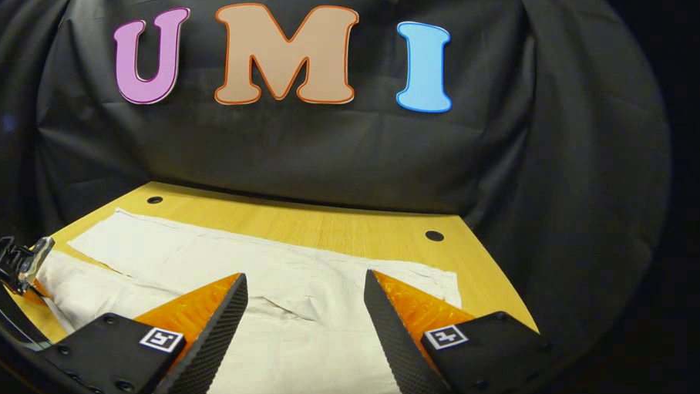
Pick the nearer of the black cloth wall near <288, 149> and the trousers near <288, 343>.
trousers
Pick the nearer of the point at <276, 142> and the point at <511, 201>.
point at <276, 142>
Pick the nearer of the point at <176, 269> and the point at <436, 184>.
point at <176, 269>
